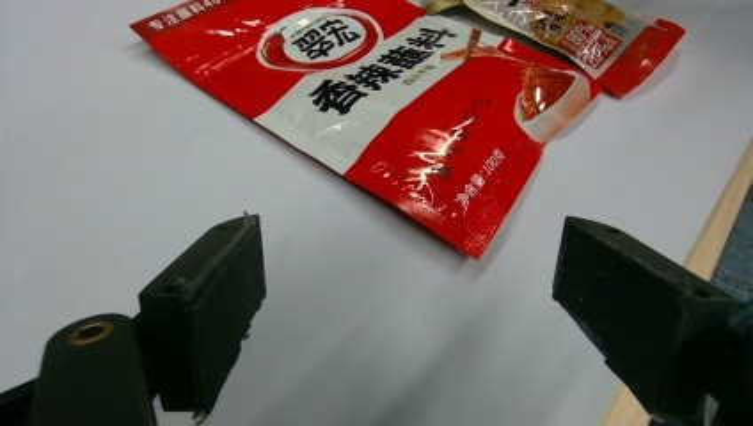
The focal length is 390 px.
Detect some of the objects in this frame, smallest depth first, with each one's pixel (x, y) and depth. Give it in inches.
1. red seasoning packet: [441, 125]; 6.9 in
2. shiny snack packet: [620, 48]; 9.2 in

